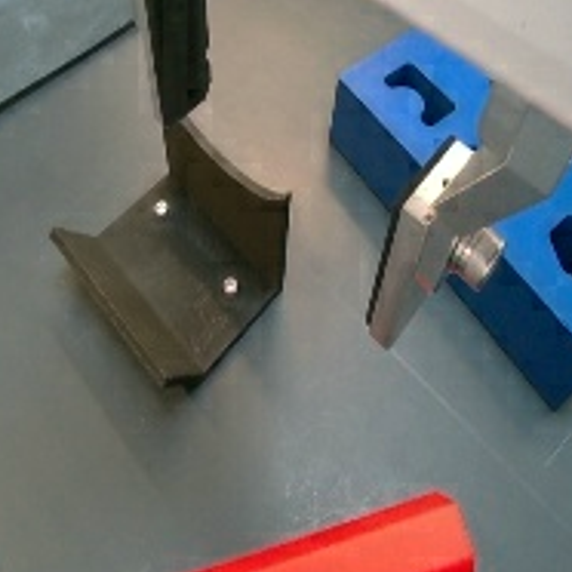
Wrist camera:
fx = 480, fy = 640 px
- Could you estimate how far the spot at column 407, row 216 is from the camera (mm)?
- 117 mm or so.
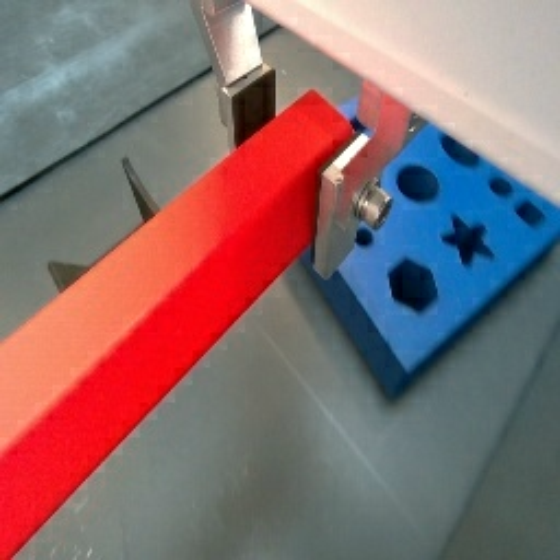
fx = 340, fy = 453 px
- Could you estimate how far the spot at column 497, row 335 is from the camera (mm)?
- 325 mm or so.
